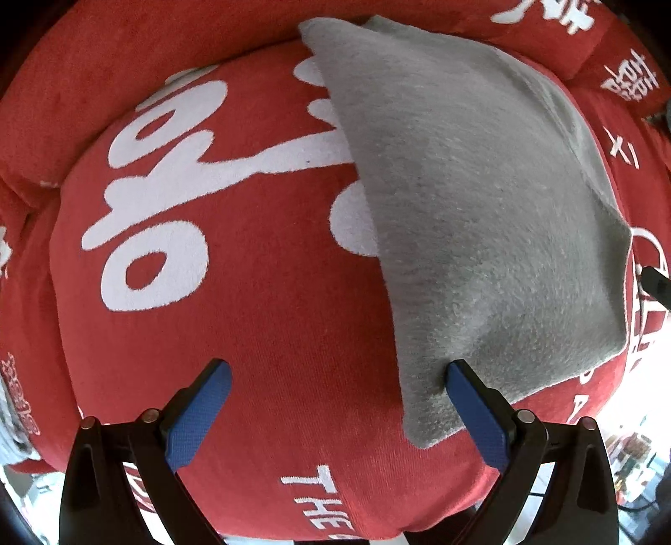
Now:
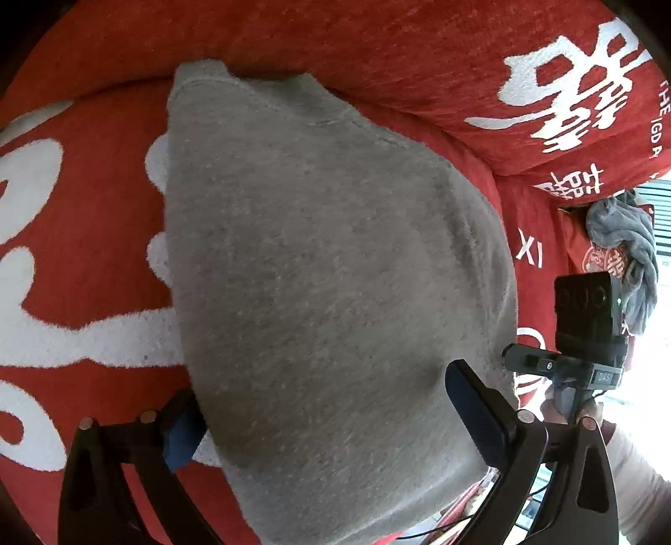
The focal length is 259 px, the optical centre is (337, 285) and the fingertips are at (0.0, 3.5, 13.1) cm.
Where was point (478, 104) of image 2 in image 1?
[490, 2]
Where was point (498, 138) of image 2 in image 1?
[526, 29]
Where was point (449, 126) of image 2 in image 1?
[488, 32]
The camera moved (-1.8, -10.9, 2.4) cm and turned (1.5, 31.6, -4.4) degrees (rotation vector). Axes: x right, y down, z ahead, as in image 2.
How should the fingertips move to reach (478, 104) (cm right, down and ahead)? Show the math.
In image 1: (490, 2)
Lens distortion: too large to triangulate
Estimated depth ≈ 11.8 cm
Right of the camera ≈ 9.1 cm
Down from the camera ≈ -11.7 cm
From the fingertips = (right, down, depth) - fingertips = (9.1, -11.7, 11.8) - (0.0, 3.5, 13.1) = (9.1, -15.2, -1.3) cm
Between the fingers? no
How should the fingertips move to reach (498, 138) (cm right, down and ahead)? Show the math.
In image 1: (526, 29)
Lens distortion: too large to triangulate
Estimated depth ≈ 16.6 cm
Right of the camera ≈ 14.0 cm
Down from the camera ≈ -12.9 cm
From the fingertips = (right, down, depth) - fingertips = (14.0, -12.9, 16.6) - (0.0, 3.5, 13.1) = (14.0, -16.4, 3.5) cm
Between the fingers? no
